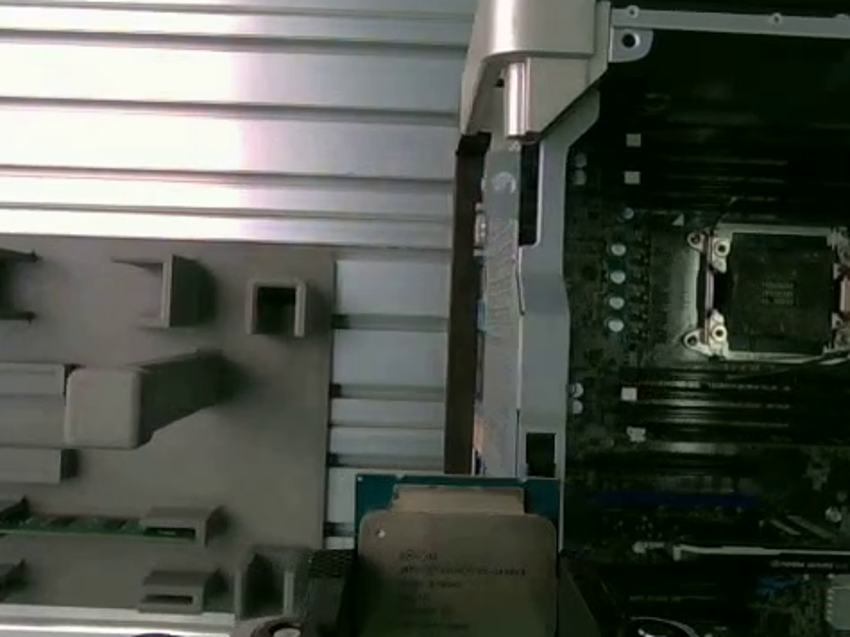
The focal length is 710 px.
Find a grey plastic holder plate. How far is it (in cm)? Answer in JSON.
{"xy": [238, 466], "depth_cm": 40.0}
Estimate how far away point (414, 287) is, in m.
0.410
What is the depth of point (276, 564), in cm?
38.6
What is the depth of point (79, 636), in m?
0.402
